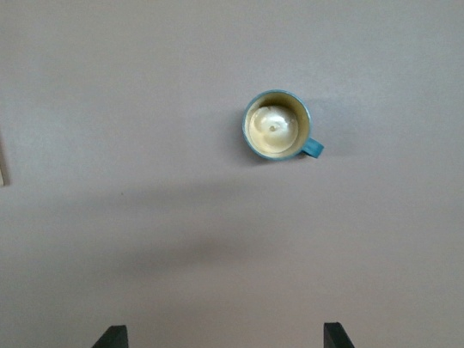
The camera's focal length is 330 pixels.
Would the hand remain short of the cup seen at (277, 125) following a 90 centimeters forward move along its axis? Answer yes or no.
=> no
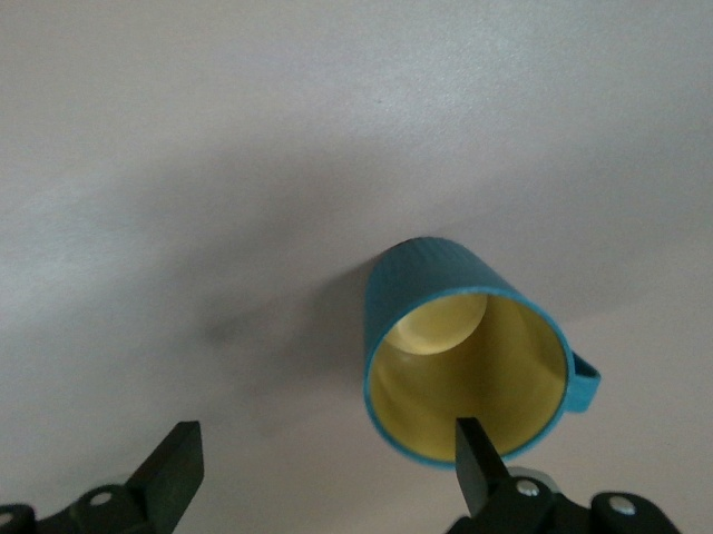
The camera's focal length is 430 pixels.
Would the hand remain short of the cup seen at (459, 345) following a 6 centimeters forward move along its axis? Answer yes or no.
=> yes
